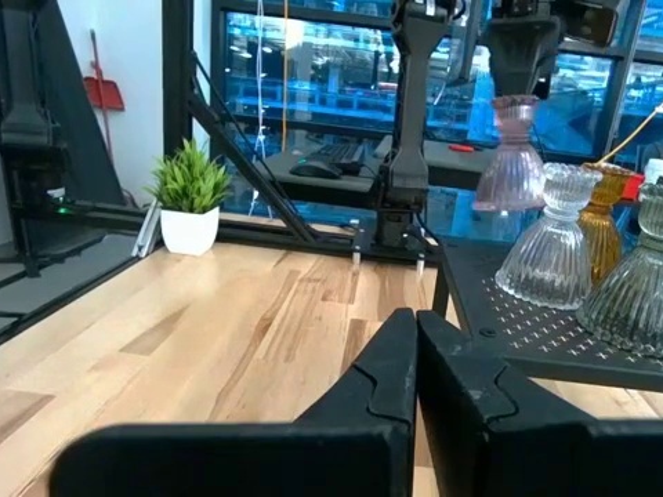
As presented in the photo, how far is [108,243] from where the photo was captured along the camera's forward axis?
73.8 centimetres

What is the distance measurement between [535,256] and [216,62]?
125.45 inches

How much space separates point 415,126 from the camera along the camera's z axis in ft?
2.244

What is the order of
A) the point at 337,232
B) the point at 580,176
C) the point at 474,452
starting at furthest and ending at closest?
the point at 337,232
the point at 580,176
the point at 474,452

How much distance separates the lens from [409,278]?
2.281 feet

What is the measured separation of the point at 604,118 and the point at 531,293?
3058 millimetres

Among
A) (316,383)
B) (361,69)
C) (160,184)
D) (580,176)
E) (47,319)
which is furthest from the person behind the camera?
(361,69)

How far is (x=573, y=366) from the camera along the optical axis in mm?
220

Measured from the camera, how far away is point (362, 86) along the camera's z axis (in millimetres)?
2901

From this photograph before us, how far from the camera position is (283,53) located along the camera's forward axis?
2960 millimetres

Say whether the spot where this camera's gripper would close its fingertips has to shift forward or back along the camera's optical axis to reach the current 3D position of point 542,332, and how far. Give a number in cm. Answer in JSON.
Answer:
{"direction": "forward", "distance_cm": 14.5}

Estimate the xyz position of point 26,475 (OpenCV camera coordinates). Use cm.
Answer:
(-19.4, 14.6, 30.7)

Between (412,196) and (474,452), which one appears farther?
(412,196)

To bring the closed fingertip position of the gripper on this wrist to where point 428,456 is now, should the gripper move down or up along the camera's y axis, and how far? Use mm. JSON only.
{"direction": "down", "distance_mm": 141}

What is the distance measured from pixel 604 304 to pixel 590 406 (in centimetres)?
21.3

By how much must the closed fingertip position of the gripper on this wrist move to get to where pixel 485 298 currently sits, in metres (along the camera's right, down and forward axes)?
(0.082, 0.015, 0.187)

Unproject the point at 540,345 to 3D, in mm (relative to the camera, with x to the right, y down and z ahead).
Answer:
(115, 54, 236)

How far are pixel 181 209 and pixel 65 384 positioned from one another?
1.143 ft

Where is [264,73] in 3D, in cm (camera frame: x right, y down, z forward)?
(-43.5, -115.9, 303.3)

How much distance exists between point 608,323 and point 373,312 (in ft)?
1.113

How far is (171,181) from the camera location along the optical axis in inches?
27.03

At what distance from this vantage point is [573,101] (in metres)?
2.743

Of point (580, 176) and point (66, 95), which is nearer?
point (580, 176)

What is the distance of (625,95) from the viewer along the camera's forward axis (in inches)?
105.05

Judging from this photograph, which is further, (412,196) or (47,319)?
(412,196)

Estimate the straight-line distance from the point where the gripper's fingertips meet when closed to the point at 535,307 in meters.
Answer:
0.212

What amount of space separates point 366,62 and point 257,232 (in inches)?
94.19
